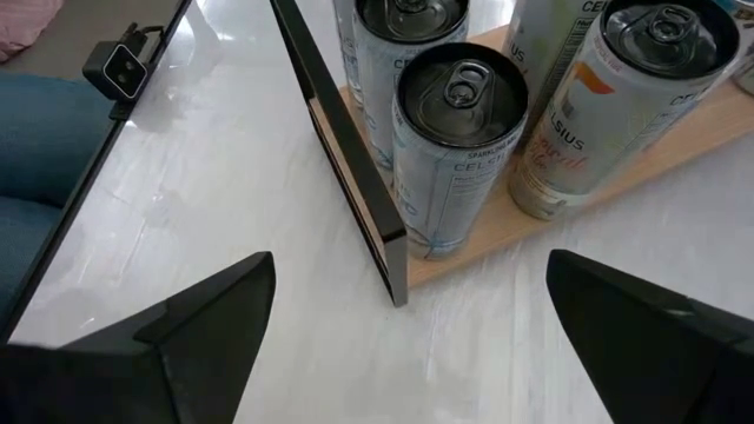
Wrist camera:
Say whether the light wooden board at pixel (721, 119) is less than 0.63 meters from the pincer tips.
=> Yes
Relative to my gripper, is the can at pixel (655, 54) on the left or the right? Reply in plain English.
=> Compared with the jaws, the can at pixel (655, 54) is off to the right.
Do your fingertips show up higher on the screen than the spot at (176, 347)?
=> Yes.
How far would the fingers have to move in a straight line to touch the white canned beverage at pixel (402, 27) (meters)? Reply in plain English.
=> The white canned beverage at pixel (402, 27) sits 0.124 meters from the gripper's fingertips.
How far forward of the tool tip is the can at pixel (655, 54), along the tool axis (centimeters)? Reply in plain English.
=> Looking down the gripper's axis, the fingertips are behind the can at pixel (655, 54) by 8.0 centimeters.
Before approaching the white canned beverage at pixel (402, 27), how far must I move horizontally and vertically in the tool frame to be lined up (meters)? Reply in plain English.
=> To center the white canned beverage at pixel (402, 27) on the tool axis, the gripper moves 0.001 meters to the right and 0.074 meters up.
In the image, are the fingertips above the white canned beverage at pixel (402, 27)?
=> No.
